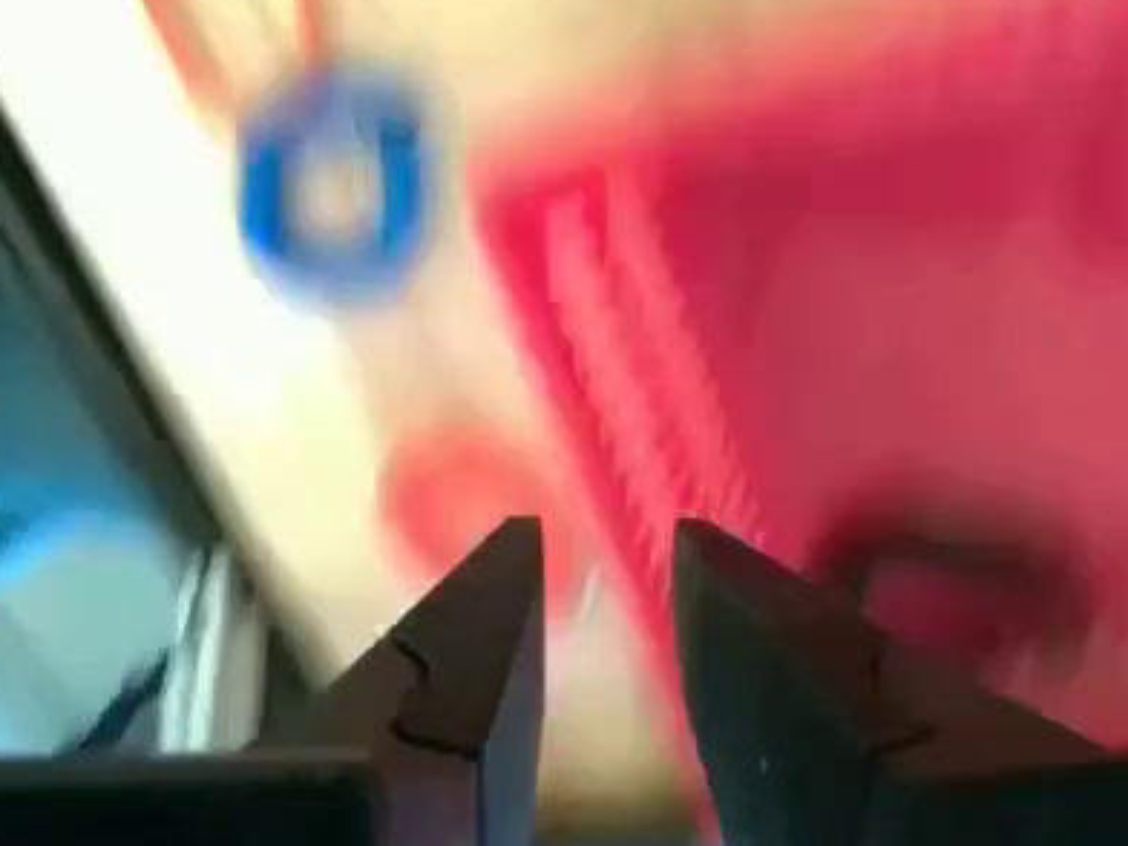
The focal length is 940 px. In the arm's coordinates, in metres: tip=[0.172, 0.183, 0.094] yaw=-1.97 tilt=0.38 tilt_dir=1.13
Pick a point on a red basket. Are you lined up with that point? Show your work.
Red basket: pixel (953, 260)
Spot straight below the gripper: (760, 337)
Offset right in the picture ≈ 0.035 m
Offset up in the picture ≈ 0.019 m
Picture right, in the arm's axes = (cos(yaw), sin(yaw)) = (cos(-1.97), sin(-1.97)) = (-0.389, -0.921)
Picture up, in the arm's axes = (-sin(yaw), cos(yaw)) = (0.921, -0.389)
Move = offset right · picture right + offset up · picture up = 0.035 · (-0.389, -0.921) + 0.019 · (0.921, -0.389) = (0.004, -0.040) m
Goal = tip + move = (0.172, 0.183) + (0.004, -0.040) = (0.176, 0.143) m
Distance to move = √(0.004² + (-0.040)²) = 0.040 m
Lined up (within 0.02 m)? 0.040 ≥ 0.02, so no
